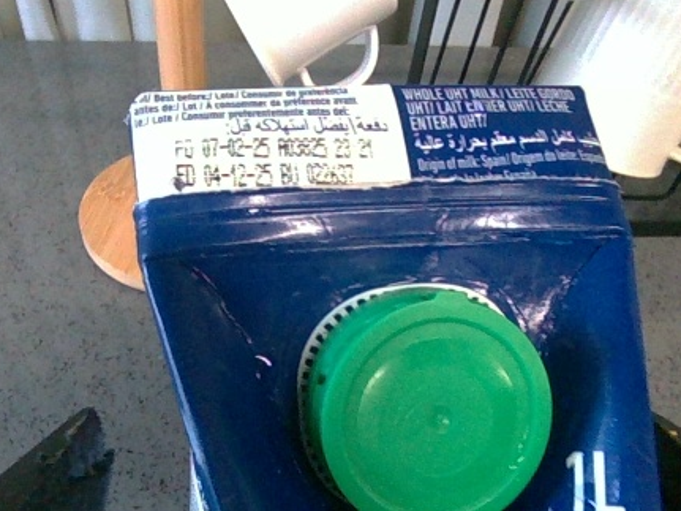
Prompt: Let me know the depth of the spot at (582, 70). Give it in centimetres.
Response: 32.5 centimetres.

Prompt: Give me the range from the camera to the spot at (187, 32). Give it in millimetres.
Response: 282 millimetres.

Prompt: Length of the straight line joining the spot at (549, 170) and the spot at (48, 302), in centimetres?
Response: 29.3 centimetres.

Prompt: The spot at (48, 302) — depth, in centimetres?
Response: 31.5 centimetres.

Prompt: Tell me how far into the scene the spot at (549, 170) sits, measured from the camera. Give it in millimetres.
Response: 85 millimetres.

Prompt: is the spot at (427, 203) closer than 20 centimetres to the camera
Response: Yes.

